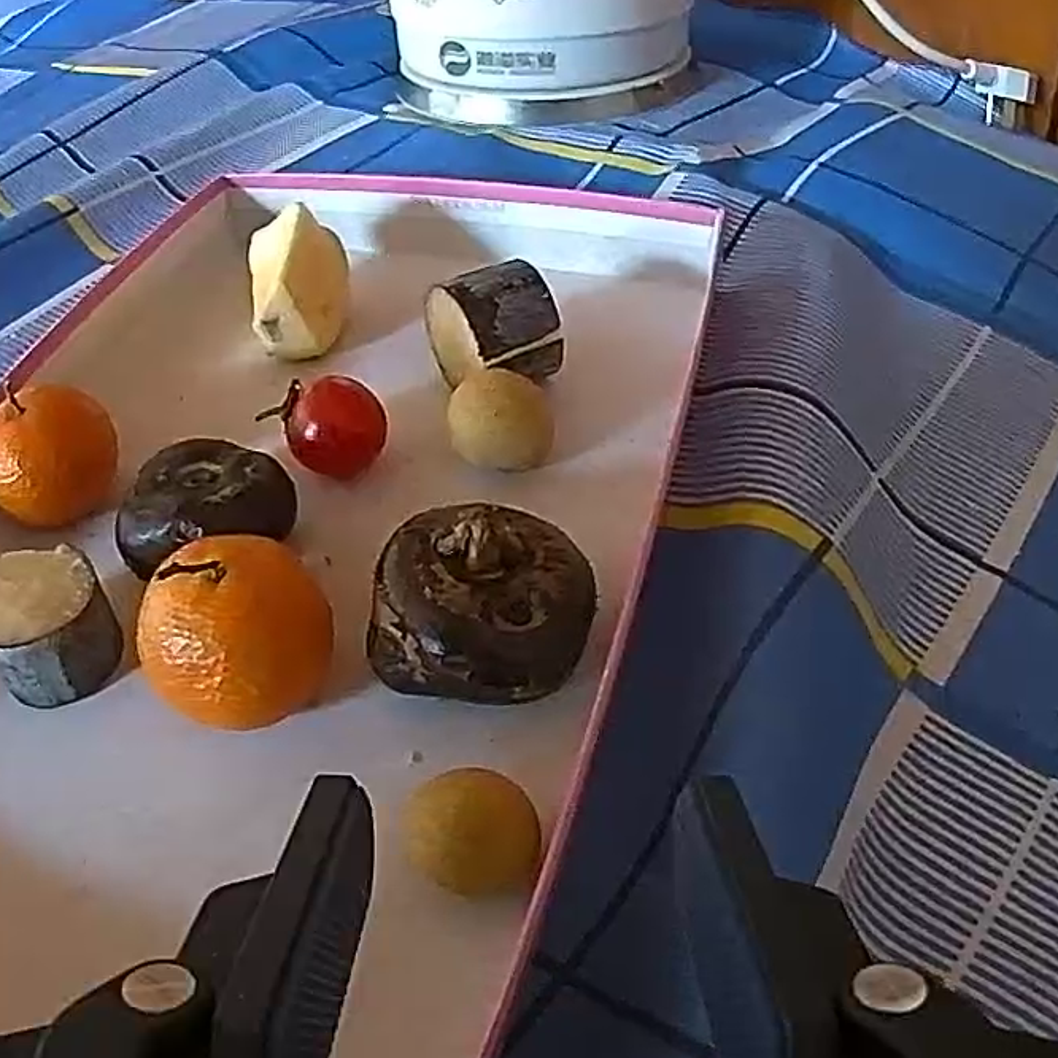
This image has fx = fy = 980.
Q: With x set to the cherry tomato at 335,426's center column, would img[:, :x] contain the longan's center?
A: No
Q: Looking at this photo, which side of the longan holds the pale yellow wedge, right or left?
A: Left
Q: To lose sight of the pale yellow wedge as quickly as possible by panning, which way should the camera go, right or left?
A: Right
